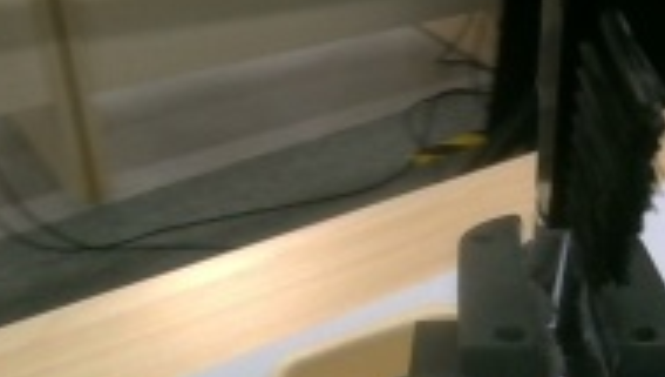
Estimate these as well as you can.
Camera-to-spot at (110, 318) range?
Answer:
Around 0.44m
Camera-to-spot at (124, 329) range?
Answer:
Around 0.44m
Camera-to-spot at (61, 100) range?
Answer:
Around 1.46m
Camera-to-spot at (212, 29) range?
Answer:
Around 1.57m
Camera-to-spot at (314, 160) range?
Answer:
Around 1.82m
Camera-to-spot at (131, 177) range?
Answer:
Around 1.69m
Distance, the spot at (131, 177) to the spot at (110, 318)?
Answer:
Around 1.28m
